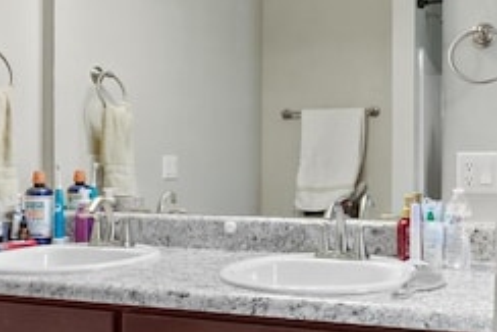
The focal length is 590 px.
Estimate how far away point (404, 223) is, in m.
1.53
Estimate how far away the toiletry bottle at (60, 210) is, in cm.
186.9
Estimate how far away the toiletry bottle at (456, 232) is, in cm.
147.6
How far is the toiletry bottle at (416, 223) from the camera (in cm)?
149.0
